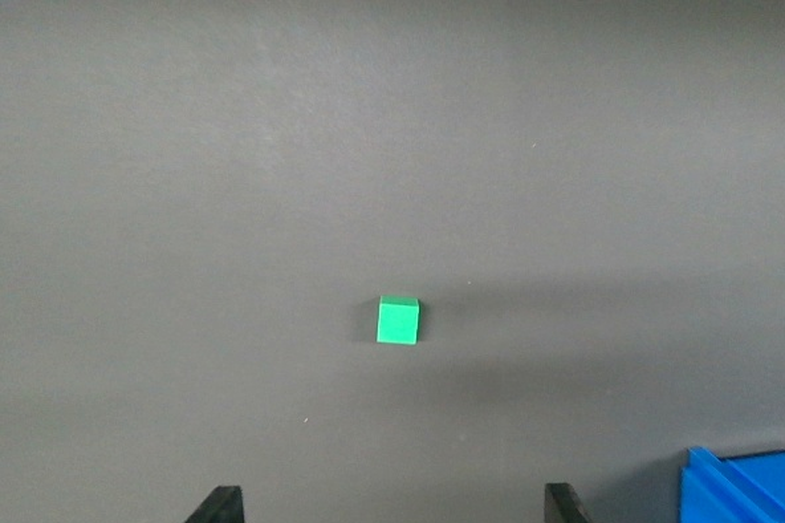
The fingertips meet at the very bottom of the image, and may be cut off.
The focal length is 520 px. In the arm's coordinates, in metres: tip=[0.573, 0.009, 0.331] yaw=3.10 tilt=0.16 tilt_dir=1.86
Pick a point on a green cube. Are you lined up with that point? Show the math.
Green cube: pixel (399, 311)
Spot straight below the gripper: (398, 312)
Offset right in the picture ≈ 0.002 m
Offset up in the picture ≈ 0.001 m
Picture right, in the arm's axes = (cos(yaw), sin(yaw)) = (cos(3.10), sin(3.10)) = (-0.999, 0.042)
Picture up, in the arm's axes = (-sin(yaw), cos(yaw)) = (-0.042, -0.999)
Move = offset right × picture right + offset up × picture up = 0.002 × (-0.999, 0.042) + 0.001 × (-0.042, -0.999) = (-0.002, -0.001) m
Goal = tip + move = (0.573, 0.009) + (-0.002, -0.001) = (0.571, 0.008) m
Distance to move = √((-0.002)² + (-0.001)²) = 0.002 m
Lined up (within 0.02 m)? 0.002 < 0.02, so yes
